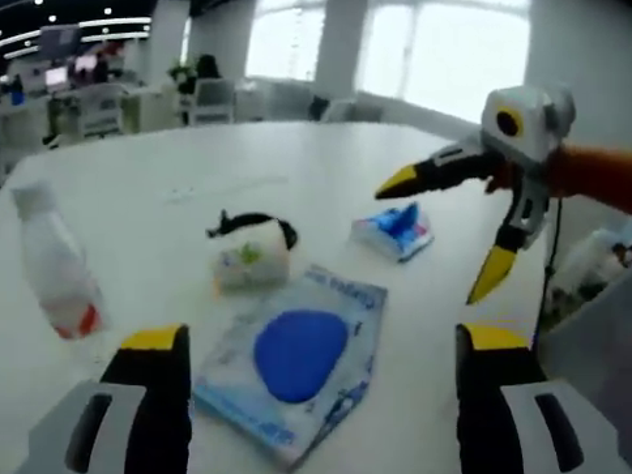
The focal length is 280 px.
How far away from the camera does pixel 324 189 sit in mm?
592

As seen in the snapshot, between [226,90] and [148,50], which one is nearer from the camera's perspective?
[226,90]

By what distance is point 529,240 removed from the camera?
172 mm

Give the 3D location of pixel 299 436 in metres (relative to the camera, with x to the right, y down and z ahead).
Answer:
(-0.013, 0.150, 0.168)

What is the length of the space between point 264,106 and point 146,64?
11.917ft

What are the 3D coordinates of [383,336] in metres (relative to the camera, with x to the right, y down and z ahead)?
(0.071, 0.107, 0.278)

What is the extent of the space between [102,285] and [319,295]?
262mm

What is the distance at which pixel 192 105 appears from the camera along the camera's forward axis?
2255mm

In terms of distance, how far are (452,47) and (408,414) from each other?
8.984 ft

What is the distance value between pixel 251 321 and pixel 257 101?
3052 millimetres

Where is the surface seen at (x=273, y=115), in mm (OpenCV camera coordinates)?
(-406, -1136, 2415)

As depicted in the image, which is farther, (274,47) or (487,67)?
(274,47)

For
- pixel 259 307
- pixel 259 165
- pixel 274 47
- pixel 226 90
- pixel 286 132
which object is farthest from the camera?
pixel 274 47

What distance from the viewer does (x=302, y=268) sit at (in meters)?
0.359

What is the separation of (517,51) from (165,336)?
2667mm

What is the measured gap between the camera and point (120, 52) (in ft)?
11.902

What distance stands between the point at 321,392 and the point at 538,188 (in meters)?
0.251

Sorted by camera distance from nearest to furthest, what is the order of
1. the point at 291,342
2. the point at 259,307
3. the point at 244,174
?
the point at 291,342 → the point at 259,307 → the point at 244,174

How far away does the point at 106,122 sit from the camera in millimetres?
2061

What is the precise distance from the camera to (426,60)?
6.855 feet

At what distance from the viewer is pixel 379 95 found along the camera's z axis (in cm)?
258.0

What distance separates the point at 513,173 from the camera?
8.41 inches

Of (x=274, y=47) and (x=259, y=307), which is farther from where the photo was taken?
(x=274, y=47)
